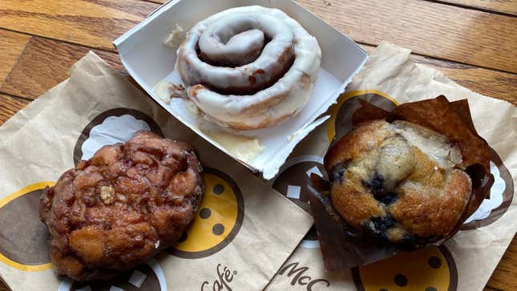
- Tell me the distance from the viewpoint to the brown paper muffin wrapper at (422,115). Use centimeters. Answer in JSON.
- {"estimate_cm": 48}
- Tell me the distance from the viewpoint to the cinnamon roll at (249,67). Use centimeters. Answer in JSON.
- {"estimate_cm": 49}
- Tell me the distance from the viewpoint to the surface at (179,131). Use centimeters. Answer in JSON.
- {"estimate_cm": 52}
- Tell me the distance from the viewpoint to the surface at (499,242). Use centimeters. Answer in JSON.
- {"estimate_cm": 48}
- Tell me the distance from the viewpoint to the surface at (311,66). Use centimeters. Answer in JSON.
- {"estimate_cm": 51}
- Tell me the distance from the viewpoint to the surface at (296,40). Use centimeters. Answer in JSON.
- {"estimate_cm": 51}
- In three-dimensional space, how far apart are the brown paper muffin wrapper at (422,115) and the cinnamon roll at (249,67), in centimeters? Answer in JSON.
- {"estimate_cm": 12}
